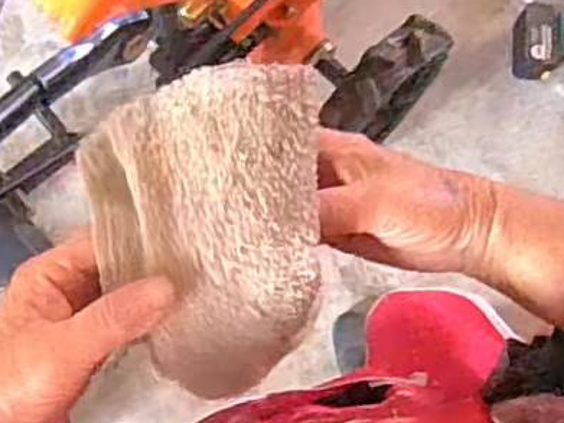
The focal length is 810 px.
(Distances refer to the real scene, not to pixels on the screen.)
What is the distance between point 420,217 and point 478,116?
106.9cm

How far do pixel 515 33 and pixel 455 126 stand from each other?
0.190 metres

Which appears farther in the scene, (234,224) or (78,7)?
(78,7)

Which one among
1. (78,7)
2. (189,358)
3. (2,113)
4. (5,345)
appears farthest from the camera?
(78,7)

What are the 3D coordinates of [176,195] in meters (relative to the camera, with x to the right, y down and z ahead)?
(-0.047, -0.007, 0.360)

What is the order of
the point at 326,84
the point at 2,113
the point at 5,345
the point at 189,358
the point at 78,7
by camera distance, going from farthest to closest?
the point at 326,84 > the point at 78,7 > the point at 2,113 > the point at 189,358 > the point at 5,345

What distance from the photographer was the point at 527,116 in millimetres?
1402

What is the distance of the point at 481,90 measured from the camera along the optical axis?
140.4 centimetres

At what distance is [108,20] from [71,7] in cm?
3.5

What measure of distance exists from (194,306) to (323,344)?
3.203 feet

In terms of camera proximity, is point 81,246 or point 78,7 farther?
point 78,7

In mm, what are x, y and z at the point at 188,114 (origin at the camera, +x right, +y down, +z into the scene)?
(-43, -44, 368)

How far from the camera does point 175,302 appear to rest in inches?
13.71

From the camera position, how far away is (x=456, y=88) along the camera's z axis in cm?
140.3

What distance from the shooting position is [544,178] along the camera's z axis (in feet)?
4.584

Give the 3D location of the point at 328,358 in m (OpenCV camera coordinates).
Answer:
(0.074, 0.238, 1.311)

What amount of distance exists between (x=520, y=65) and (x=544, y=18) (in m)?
0.087

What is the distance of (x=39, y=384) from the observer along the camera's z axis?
33.4cm

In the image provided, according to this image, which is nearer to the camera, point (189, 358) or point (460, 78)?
point (189, 358)

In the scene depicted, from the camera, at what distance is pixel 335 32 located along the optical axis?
1.395 m

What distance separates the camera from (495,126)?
1.400 meters

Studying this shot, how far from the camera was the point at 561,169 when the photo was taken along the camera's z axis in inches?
55.25

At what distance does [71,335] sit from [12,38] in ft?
3.939
